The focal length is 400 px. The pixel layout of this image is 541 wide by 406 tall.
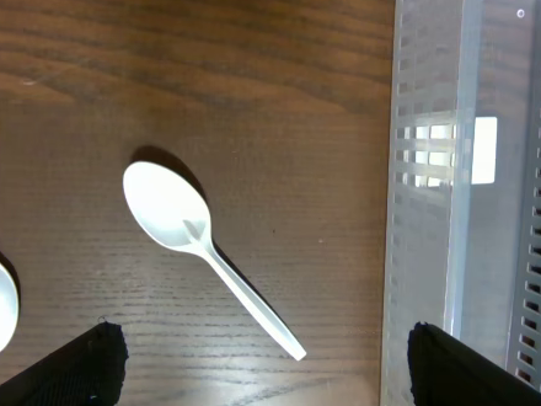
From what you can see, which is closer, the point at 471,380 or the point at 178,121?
the point at 471,380

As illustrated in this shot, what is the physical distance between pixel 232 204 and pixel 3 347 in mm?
162

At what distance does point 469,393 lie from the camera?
0.070 meters

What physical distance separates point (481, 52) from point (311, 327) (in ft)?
0.715

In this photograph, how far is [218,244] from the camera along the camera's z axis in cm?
25.2

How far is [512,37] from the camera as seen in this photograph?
0.269 metres

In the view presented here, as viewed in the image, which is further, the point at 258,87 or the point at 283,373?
the point at 283,373

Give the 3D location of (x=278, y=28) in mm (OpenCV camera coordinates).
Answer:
(5, -105, 240)

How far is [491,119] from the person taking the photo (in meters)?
0.276

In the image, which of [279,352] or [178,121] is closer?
[178,121]

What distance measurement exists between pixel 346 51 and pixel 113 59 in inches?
5.49

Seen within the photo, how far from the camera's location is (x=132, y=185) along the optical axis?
0.227 metres

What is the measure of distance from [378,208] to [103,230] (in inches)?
6.93

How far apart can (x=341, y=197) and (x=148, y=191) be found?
122mm

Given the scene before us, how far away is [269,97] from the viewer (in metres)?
0.245

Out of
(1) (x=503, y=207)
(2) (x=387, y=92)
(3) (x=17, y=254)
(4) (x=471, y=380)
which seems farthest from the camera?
(1) (x=503, y=207)

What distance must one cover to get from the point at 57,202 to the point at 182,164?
0.249 feet

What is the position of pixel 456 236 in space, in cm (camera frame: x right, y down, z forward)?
(8.9, 1.6, 19.2)

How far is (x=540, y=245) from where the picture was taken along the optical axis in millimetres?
278

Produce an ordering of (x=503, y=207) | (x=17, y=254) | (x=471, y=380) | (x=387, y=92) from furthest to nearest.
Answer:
(x=503, y=207) > (x=387, y=92) > (x=17, y=254) > (x=471, y=380)

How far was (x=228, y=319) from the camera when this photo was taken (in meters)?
0.261

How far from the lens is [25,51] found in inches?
8.45

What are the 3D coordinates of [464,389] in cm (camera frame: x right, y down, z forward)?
(3.5, 3.4, 7.2)
